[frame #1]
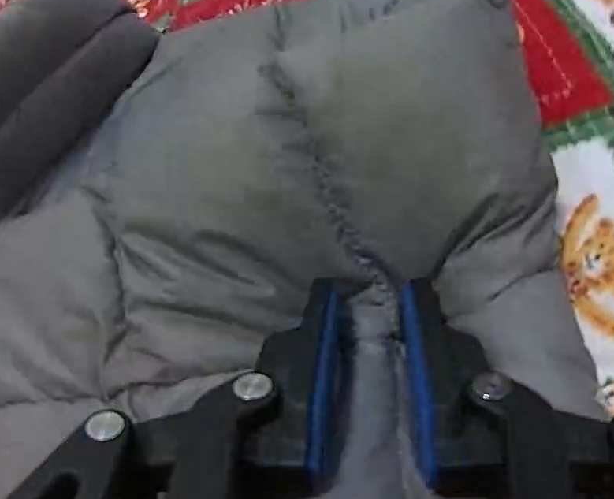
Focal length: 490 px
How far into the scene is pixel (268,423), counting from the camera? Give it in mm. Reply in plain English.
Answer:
From the lens, pixel (268,423) is about 78 millimetres away.
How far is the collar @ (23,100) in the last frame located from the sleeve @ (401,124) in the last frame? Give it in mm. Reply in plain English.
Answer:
The Euclidean distance from the collar @ (23,100) in the last frame to the sleeve @ (401,124) in the last frame measures 160 millimetres.
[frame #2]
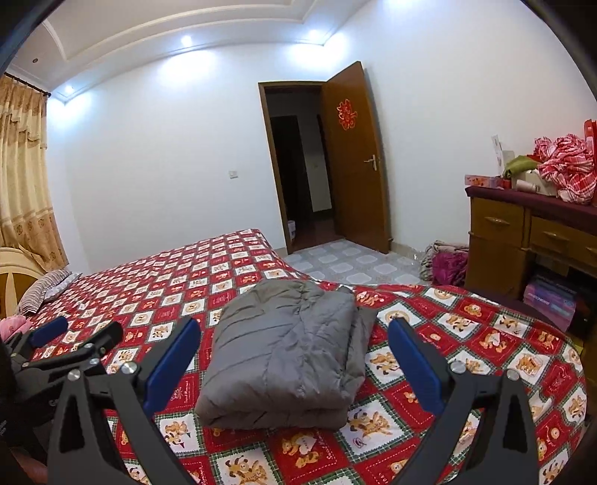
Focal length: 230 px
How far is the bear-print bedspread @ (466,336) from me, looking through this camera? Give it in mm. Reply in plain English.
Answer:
The bear-print bedspread @ (466,336) lies at roughly 315 millimetres from the camera.
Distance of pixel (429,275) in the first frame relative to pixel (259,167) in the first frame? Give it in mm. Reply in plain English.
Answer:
The distance from pixel (259,167) in the first frame to pixel (429,275) in the first frame is 49 millimetres.
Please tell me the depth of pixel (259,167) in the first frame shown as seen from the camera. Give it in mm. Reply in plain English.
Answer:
Pixel (259,167) in the first frame shown lies at roughly 119 millimetres from the camera.
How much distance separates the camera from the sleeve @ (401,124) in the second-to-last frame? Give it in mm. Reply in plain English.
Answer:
The sleeve @ (401,124) in the second-to-last frame is at a depth of 107 millimetres.
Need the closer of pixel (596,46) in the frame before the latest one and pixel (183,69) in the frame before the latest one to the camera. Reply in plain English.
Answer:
Of the two, pixel (596,46) in the frame before the latest one and pixel (183,69) in the frame before the latest one, the one nearest the camera is pixel (596,46) in the frame before the latest one.
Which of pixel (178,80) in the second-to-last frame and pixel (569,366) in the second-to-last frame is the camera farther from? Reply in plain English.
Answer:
Comparing how far pixel (178,80) in the second-to-last frame and pixel (569,366) in the second-to-last frame are from the camera, the farther is pixel (178,80) in the second-to-last frame.
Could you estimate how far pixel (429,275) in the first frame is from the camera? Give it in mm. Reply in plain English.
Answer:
By my estimate, pixel (429,275) in the first frame is 109 millimetres from the camera.
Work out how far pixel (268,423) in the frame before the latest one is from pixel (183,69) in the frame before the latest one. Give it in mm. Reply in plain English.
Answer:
The straight-line distance between pixel (268,423) in the frame before the latest one and pixel (183,69) in the frame before the latest one is 149 millimetres.
